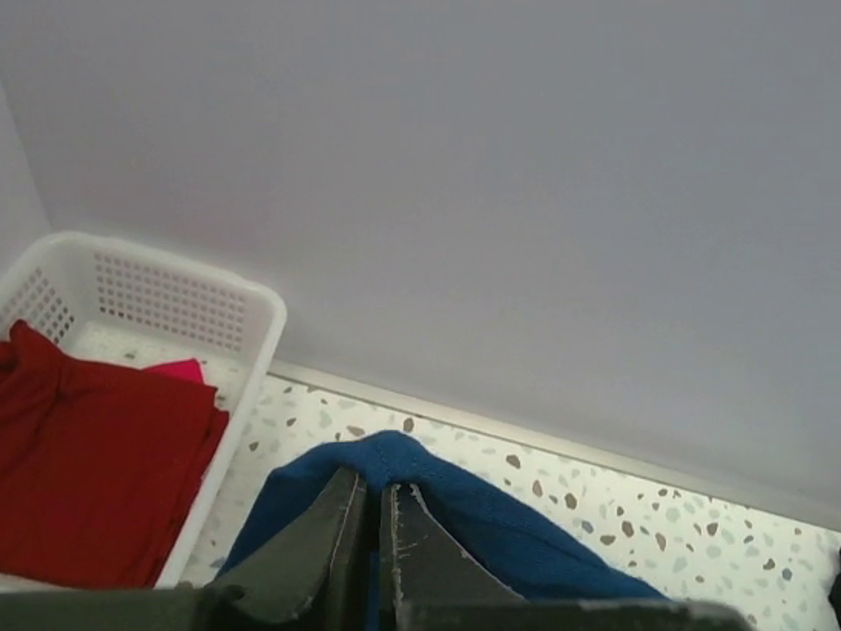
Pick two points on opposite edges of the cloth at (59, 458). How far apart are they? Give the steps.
Real size ≈ 21.0 cm
Edges: (20, 574), (93, 362)
Size in the image = √((93 − 20)² + (574 − 362)²) = 224 px
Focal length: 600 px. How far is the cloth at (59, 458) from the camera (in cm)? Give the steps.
Distance from the camera = focal length × real size ÷ size in the image = 600 × 21.0 ÷ 224 = 56.2 cm
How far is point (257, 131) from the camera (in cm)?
48.1
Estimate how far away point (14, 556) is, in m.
0.488
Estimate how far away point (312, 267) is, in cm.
59.2
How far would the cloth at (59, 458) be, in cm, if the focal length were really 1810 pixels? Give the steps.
Distance from the camera = focal length × real size ÷ size in the image = 1810 × 21.0 ÷ 224 = 169.7 cm
